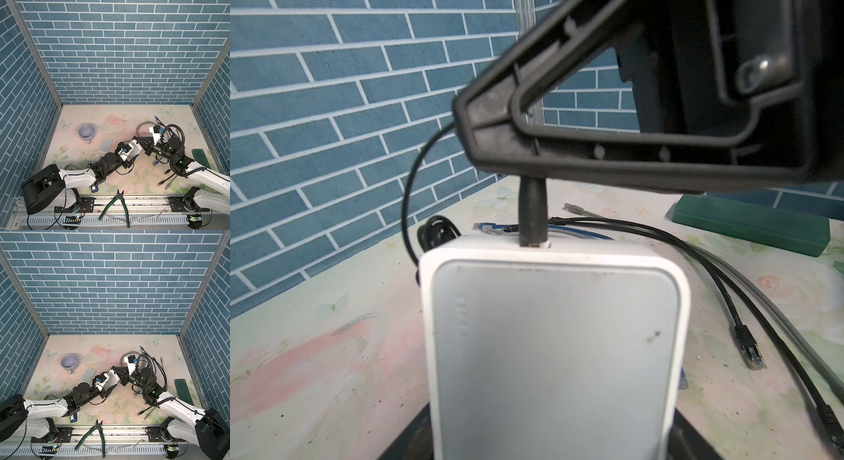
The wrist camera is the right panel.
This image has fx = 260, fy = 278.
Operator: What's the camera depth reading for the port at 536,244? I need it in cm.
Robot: 6.9
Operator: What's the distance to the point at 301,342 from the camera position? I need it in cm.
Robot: 34.2
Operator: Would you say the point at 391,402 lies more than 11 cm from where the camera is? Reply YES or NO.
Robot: YES
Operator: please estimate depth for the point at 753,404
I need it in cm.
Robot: 21.2
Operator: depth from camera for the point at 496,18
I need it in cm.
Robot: 64.3
